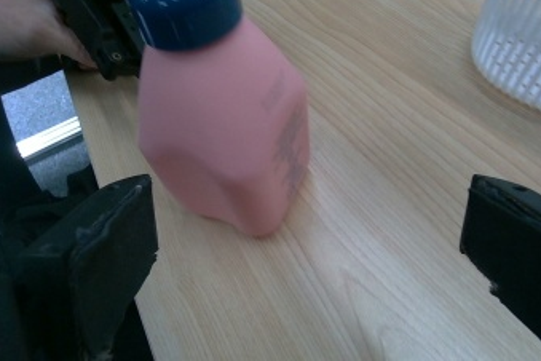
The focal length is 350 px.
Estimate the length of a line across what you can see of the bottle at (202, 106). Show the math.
Real size ≈ 7.3 cm
Edge pixels: (139, 111), (306, 98)
Apparent size = sqrt((306 - 139)^2 + (111 - 98)^2) = 168 px
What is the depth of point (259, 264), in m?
0.187
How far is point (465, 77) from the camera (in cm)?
25.0
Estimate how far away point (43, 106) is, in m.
1.362
